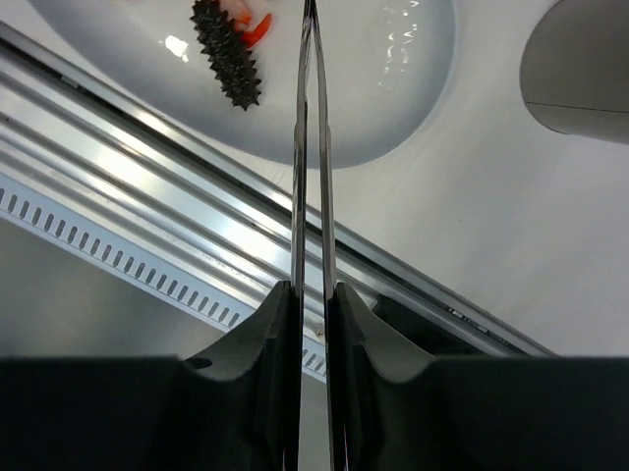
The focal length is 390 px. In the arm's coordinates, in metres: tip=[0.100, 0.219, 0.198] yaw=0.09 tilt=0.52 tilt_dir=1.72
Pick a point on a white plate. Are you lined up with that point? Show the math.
White plate: pixel (389, 48)
Going straight down, the gripper lands at: (323, 186)
Offset right in the image ~ 0.049 m
Offset up in the image ~ 0.104 m
Image right, in the arm's axes = (cos(yaw), sin(yaw)) = (cos(0.09), sin(0.09)) = (0.996, 0.090)
Image up, in the arm's axes = (-sin(yaw), cos(yaw)) = (-0.090, 0.996)
Move = offset right * image right + offset up * image up = 0.049 * (0.996, 0.090) + 0.104 * (-0.090, 0.996) = (0.039, 0.108) m
Goal = tip + move = (0.100, 0.219) + (0.039, 0.108) = (0.139, 0.327) m
Distance to move = sqrt(0.039**2 + 0.108**2) = 0.115 m
Lined up (within 0.02 m)? 0.115 >= 0.02, so no
